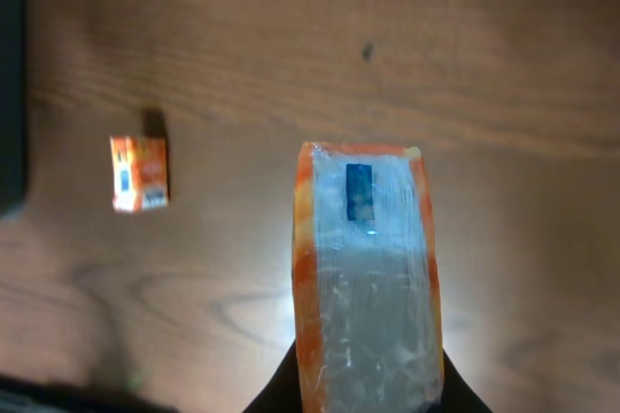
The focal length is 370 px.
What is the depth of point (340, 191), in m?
0.07
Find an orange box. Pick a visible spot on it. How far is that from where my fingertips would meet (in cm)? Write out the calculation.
Where the fingertips would meet: pixel (357, 341), depth: about 9.5 cm
Orange box: pixel (138, 153), depth: about 37.8 cm
Forward = object depth - fingertip depth = 37.8 - 9.5 = 28.3 cm
Right of the fingertips: about -22.4 cm
Down from the fingertips: about -8.8 cm
Distance = sqrt(forward^2 + right^2 + down^2) = sqrt(28.3^2 + (-22.4)^2 + (-8.8)^2) = 37.1 cm
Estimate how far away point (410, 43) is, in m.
0.36
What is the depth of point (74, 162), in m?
0.45
